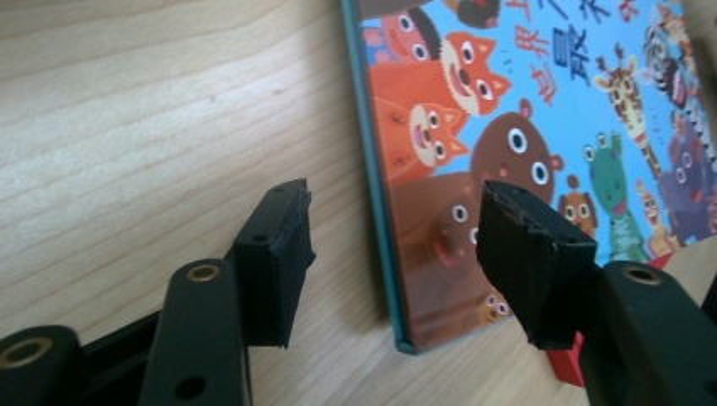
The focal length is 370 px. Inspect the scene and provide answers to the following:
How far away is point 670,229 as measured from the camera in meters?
0.199

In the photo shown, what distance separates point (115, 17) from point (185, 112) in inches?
1.11

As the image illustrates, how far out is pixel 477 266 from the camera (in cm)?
11.8

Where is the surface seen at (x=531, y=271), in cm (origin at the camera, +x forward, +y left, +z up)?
(7.6, -3.6, -1.4)

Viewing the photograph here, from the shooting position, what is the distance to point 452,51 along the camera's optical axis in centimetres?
12.7

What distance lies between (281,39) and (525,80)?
101 mm

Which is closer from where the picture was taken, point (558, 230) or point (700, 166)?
point (558, 230)

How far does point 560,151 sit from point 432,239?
0.092 metres

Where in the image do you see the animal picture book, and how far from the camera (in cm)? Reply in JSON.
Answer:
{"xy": [523, 109], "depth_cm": 14.8}

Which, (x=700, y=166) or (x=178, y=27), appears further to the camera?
(x=700, y=166)

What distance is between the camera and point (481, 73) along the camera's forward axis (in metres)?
0.135

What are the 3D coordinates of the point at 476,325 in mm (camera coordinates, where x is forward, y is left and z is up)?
(114, -37, -38)

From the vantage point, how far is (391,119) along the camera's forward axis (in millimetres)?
104

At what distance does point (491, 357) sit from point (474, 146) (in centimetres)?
8.2

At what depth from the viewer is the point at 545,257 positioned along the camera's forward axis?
0.072m

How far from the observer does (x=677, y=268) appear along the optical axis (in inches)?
8.92

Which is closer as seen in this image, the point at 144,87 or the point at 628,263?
the point at 628,263

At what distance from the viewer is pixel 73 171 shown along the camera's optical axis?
0.085 meters
